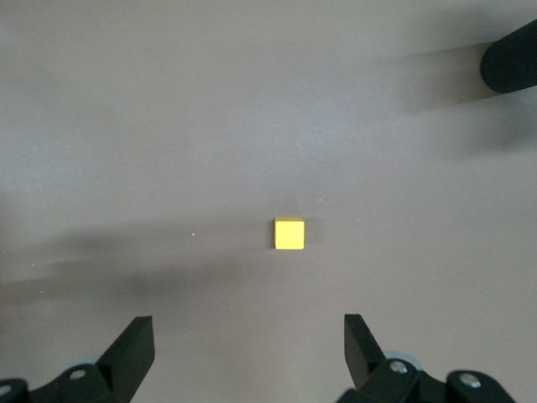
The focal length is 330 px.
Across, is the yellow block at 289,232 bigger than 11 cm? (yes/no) No.
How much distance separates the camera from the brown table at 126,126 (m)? Roughly 0.584 m.
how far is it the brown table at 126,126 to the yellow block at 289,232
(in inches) That's roughly 13.8 in.
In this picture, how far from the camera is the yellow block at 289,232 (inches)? Somewhere near 22.5 in.
